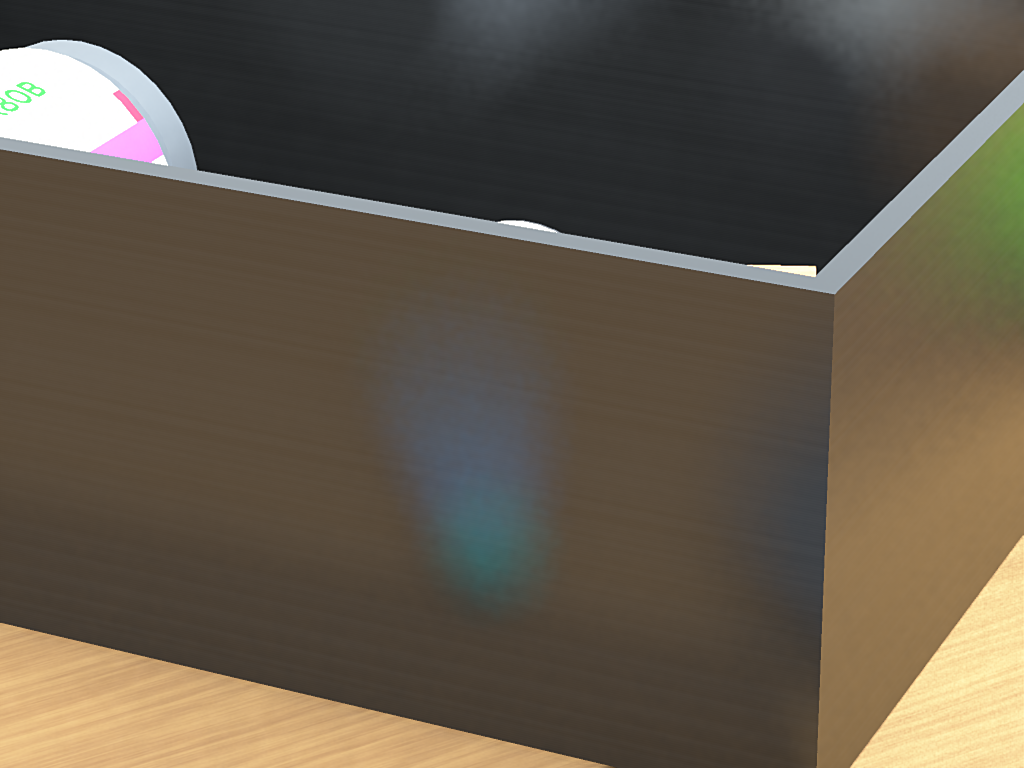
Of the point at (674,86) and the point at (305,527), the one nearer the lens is the point at (305,527).
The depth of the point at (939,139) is 96 cm.
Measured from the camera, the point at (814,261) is 99 cm away.
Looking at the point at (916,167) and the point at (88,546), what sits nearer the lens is the point at (88,546).
